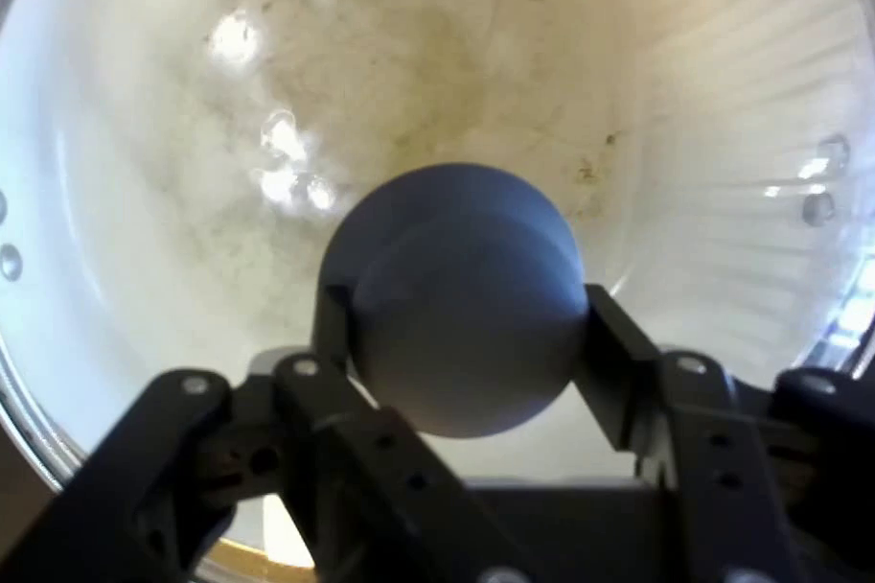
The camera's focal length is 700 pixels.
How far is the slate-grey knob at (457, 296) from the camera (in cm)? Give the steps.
Actual span ~ 6.2 cm
Edge pixels: (344, 220), (574, 376)
Apparent span = sqrt((574 - 344)**2 + (376 - 220)**2) = 278 px
Distance = focal length * actual span / apparent span = 700 * 6.2 / 278 = 15.6 cm
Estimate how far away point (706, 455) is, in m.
0.093
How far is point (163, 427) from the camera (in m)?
0.106
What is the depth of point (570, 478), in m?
0.222
